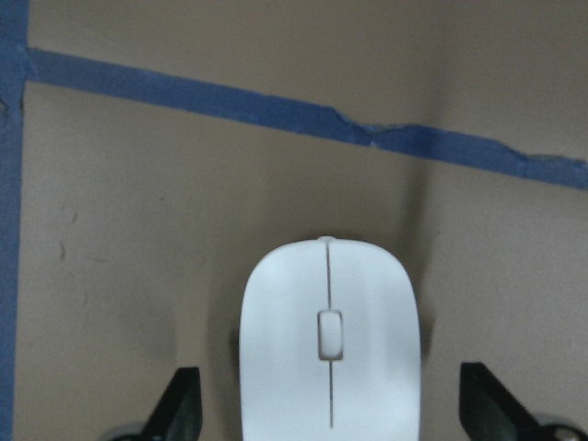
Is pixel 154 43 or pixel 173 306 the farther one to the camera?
pixel 173 306

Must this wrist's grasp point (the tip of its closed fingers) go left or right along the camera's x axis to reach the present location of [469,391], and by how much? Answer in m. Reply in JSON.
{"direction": "right", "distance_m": 0.044}

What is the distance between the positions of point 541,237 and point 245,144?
4.04 inches

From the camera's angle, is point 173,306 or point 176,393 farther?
point 173,306

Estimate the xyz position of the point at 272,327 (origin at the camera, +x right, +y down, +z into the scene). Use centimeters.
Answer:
(-0.8, 3.3, 12.7)

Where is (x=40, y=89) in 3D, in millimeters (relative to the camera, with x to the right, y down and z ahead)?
(-81, -40, 132)

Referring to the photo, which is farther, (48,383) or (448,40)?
(48,383)

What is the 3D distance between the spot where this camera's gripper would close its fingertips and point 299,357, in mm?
39

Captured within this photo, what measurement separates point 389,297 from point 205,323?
0.066 metres

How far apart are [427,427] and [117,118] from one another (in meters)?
0.155

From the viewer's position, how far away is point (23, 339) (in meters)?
0.153

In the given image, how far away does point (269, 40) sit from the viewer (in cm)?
12.8

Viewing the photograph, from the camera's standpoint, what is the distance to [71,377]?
0.511 ft

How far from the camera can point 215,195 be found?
0.139m

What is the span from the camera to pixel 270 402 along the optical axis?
128mm

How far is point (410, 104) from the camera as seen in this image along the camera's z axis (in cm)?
13.2

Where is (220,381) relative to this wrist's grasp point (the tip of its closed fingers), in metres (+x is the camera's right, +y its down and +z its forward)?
(-0.040, 0.000, -0.004)

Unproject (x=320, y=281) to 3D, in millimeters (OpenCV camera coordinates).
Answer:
(6, 19, 127)

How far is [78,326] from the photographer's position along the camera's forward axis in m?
0.151

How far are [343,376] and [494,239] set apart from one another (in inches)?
2.66

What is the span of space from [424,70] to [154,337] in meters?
0.128

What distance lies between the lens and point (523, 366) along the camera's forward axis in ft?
0.500

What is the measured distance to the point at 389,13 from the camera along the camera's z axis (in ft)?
0.413
